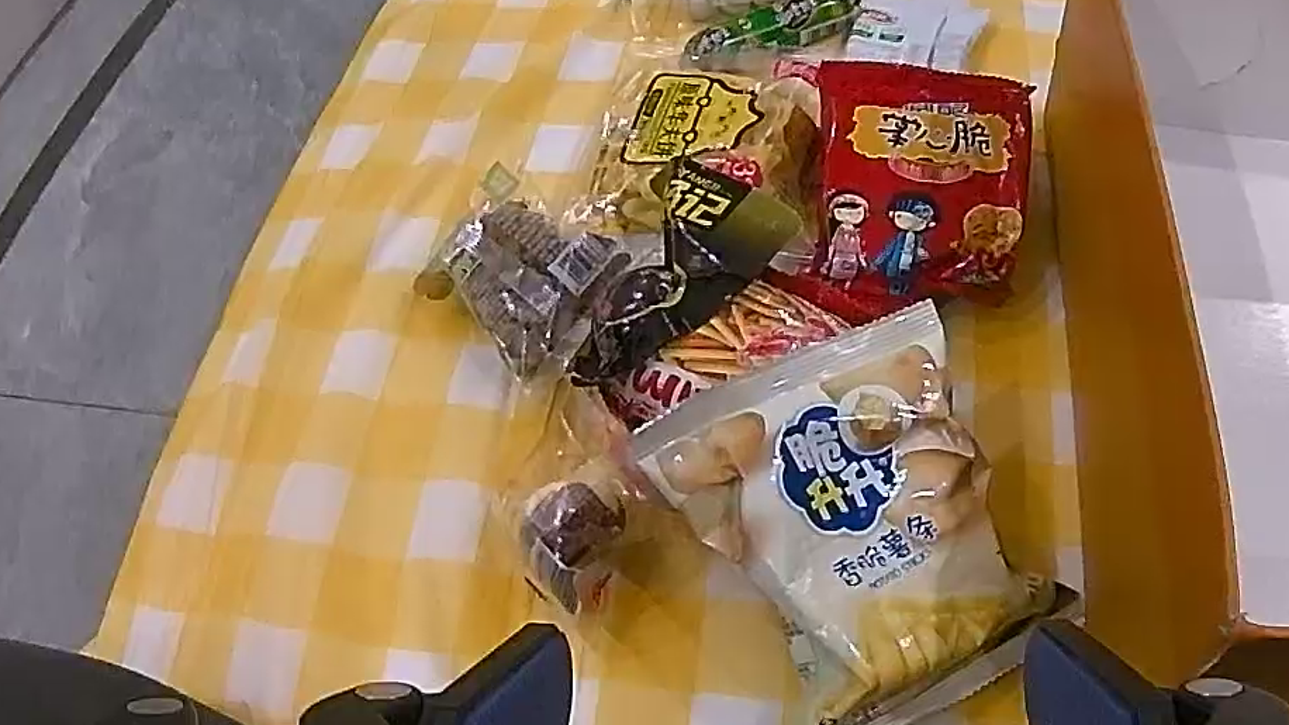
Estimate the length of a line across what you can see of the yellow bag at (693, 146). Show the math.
Real size ≈ 8.7 cm
Endpoints: (598, 134), (805, 161)
Apparent size = √((805 − 598)² + (161 − 134)²) = 209 px
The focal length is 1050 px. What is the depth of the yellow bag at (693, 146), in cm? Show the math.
Depth = focal length × real size ÷ apparent size = 1050 × 8.7 ÷ 209 = 43.7 cm
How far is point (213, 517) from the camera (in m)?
0.344
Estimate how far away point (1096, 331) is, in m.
0.343
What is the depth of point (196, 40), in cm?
119.7
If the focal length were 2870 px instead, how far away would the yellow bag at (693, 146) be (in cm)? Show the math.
Depth = focal length × real size ÷ apparent size = 2870 × 8.7 ÷ 209 = 119.5 cm
